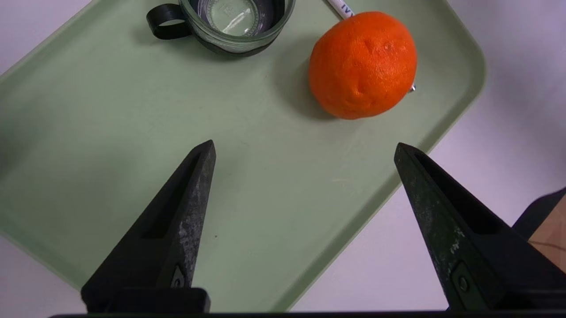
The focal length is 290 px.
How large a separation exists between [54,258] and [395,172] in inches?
11.22

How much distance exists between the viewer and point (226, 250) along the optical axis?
0.23 metres

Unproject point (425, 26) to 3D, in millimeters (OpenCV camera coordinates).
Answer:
(135, -127, 267)

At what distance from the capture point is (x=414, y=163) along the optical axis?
0.354 ft

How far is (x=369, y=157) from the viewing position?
0.850 ft

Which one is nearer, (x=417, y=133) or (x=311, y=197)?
(x=311, y=197)

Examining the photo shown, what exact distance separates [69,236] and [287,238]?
0.17 metres

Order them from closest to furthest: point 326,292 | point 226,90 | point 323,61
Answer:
point 323,61
point 226,90
point 326,292

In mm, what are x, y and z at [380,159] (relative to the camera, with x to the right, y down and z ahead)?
(90, -1, 262)

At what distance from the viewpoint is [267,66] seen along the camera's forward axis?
23.5 cm

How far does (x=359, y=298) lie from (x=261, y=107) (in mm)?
198

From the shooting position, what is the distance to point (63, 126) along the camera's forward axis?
20.4cm

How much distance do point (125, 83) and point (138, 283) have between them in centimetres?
19.2

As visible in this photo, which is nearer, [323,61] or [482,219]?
[482,219]

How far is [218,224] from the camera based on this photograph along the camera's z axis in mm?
232

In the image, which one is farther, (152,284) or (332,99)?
(332,99)

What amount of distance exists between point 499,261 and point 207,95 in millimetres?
208

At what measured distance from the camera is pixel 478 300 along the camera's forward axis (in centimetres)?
7.2

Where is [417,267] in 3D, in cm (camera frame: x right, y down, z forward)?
(13.2, 10.5, 27.8)

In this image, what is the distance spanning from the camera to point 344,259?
0.26 m

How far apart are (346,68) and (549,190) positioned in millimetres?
301

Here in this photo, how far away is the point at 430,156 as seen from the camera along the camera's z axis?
0.28 m

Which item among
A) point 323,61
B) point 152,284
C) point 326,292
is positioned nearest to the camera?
point 152,284
